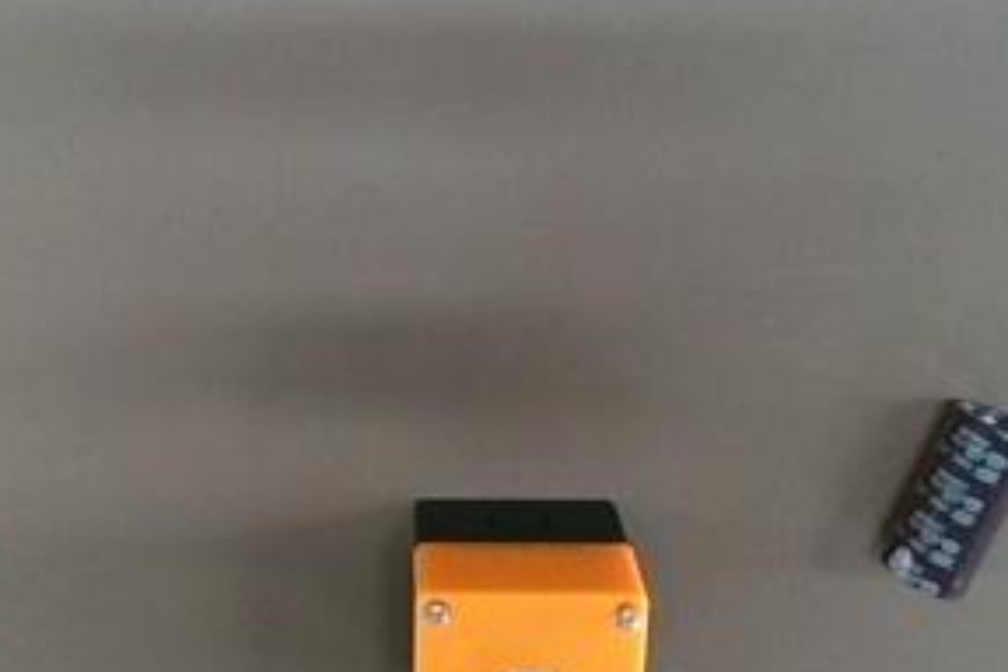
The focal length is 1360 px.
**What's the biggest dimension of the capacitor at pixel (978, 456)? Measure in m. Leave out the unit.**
0.065

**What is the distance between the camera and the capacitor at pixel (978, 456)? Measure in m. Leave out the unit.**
0.436

